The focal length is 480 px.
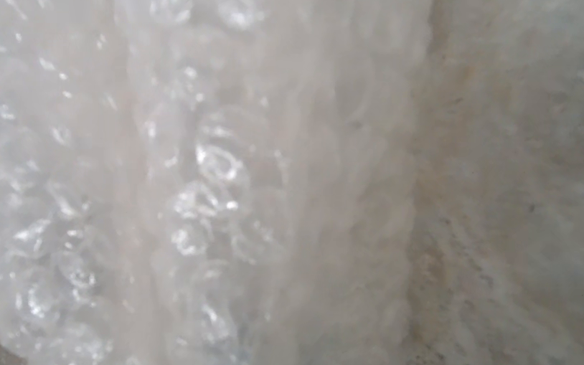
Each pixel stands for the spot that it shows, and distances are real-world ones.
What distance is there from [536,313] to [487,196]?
0.022m

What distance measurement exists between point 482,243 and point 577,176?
0.019m

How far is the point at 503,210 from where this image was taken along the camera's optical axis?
99 mm

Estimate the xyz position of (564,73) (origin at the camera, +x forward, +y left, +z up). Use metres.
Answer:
(0.094, -0.048, 0.017)

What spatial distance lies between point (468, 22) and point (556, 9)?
0.015 meters

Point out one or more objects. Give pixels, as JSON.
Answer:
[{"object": "bubble wrap", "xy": [129, 156]}]

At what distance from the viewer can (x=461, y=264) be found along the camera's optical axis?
102 mm

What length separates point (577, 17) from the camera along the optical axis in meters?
0.094

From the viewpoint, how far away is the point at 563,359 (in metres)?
0.092

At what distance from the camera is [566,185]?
0.306 feet

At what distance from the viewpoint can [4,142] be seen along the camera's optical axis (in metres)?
0.078

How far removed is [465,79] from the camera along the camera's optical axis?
10.3 centimetres

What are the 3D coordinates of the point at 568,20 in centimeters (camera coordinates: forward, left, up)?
(9.4, -4.8, 2.6)

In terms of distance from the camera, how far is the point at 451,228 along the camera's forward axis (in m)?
0.104
